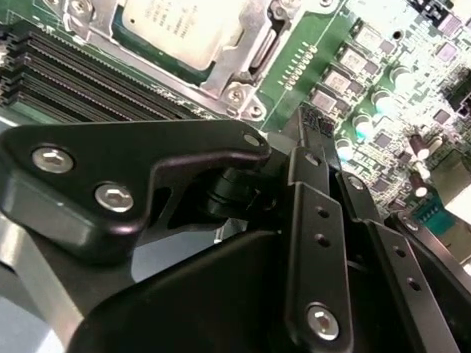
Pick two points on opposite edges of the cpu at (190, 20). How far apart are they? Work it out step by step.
Physical size: about 4.7 cm
Endpoints: (122, 20), (238, 20)
Size in pixels = 238 - 122 = 116 px
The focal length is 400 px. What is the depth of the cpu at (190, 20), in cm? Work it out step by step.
Distance from the camera = focal length * physical size / size in pixels = 400 * 4.7 / 116 = 16.2 cm
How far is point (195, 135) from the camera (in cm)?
10.5
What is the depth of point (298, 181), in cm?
11.2
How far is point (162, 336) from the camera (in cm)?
6.1
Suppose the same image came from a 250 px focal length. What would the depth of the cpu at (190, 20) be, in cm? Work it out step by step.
Distance from the camera = focal length * physical size / size in pixels = 250 * 4.7 / 116 = 10.1 cm
